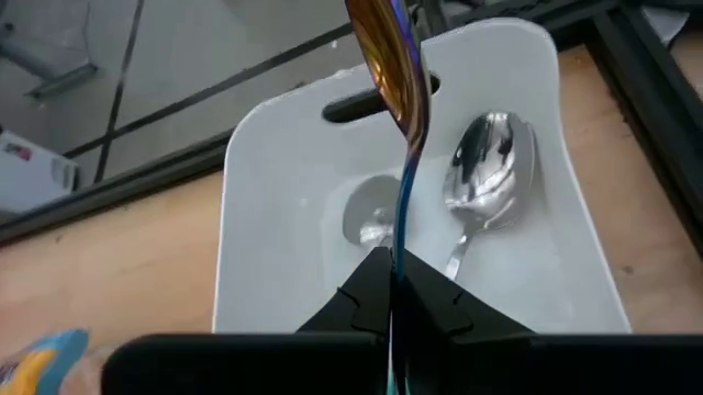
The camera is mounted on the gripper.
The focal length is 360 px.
Which object, the white bin seen at 276,232 or the iridescent spoon seen at 387,55, has more distance to the camera? Tell me briefly.
The white bin, by depth.
distance from camera to the silver spoon seen at 483,181? Tell me briefly.
It's about 0.165 m away.
Camera distance of the spot at pixel 205,66? Tell me briefly.
Looks like 1.911 m.
Say which is nearer to the lens: the spot at pixel 531,75 or the spot at pixel 34,305. Tell me briefly.
The closer one is the spot at pixel 531,75.
For the spot at pixel 312,75 and the spot at pixel 666,105, whose distance to the camera is larger? Tell me briefly.
The spot at pixel 312,75 is further away.
What is the true 3D distance from the spot at pixel 430,143 to the iridescent spoon seen at 387,55? Tell me briefly.
It's about 0.100 m.
Please report the distance between the lens and the spot at pixel 669,150. Tell me briefly.
It's 0.148 m away.
